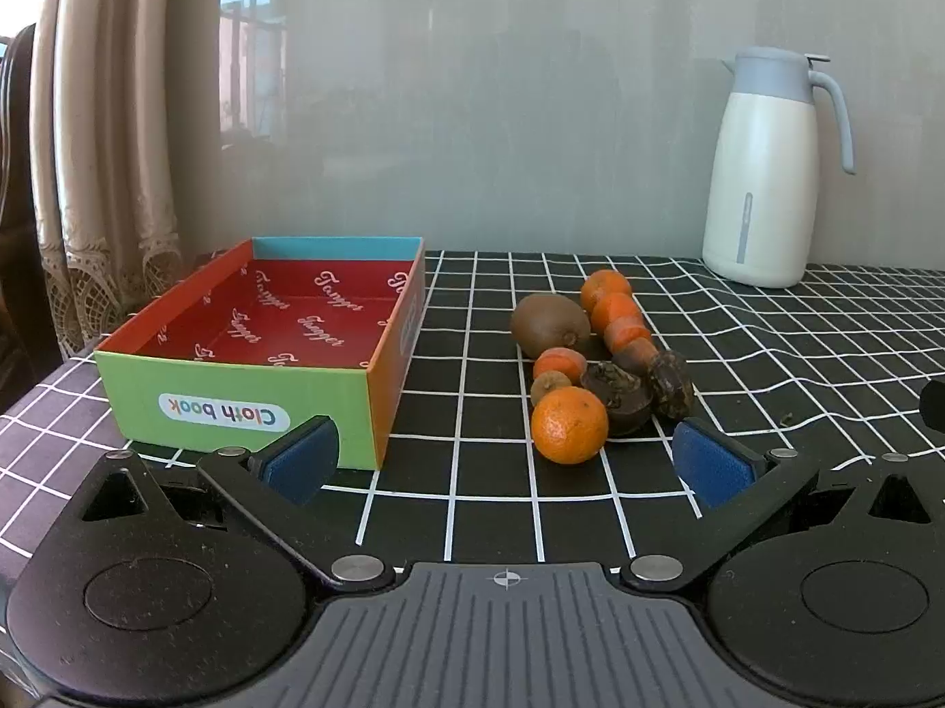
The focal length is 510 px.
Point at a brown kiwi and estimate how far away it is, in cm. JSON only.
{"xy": [549, 326], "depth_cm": 34.1}
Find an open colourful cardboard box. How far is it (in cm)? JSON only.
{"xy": [248, 407], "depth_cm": 22.1}
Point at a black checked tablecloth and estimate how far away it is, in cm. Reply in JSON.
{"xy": [815, 373], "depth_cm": 34.5}
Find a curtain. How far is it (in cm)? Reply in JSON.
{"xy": [105, 101], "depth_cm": 47.7}
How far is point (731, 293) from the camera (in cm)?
50.7
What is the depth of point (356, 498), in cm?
22.3
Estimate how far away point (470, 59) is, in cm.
56.8
